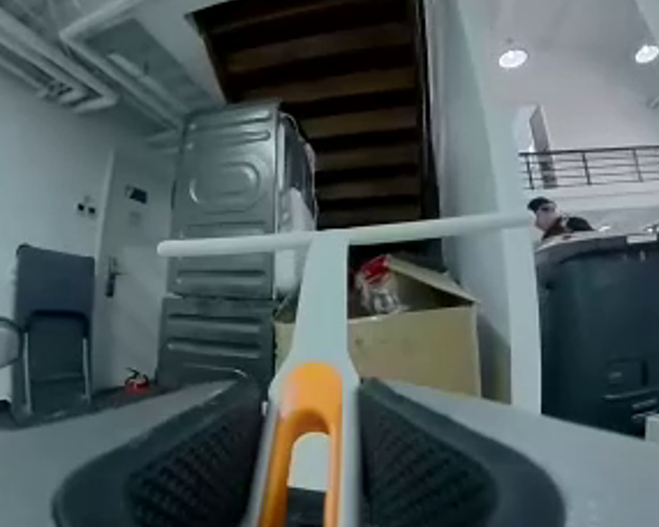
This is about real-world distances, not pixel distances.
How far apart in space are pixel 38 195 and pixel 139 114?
1422 millimetres

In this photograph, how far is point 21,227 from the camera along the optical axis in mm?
1860

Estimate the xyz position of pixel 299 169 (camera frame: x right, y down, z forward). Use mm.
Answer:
(-138, -432, 1558)

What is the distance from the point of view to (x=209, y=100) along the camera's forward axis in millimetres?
2622

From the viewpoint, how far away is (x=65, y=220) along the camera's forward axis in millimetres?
2227

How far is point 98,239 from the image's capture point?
253.3cm

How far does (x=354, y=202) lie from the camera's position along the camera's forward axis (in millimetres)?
2667

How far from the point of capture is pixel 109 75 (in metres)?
1.866

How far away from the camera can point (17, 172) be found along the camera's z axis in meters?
1.802

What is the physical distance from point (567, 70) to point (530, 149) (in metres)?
1.736

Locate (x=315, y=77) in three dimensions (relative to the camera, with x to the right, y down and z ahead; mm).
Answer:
(-80, -1175, 1999)

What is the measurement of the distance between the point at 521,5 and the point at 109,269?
240.08 inches

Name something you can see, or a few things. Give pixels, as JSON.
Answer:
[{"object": "orange handle", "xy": [304, 472]}, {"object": "blade", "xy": [341, 241]}]

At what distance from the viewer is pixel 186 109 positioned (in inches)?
101.91

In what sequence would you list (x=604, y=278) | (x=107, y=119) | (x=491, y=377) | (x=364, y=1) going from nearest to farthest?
(x=604, y=278), (x=491, y=377), (x=364, y=1), (x=107, y=119)

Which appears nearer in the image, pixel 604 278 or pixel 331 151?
pixel 604 278

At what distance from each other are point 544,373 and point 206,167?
5.123 feet

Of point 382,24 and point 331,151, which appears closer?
point 382,24
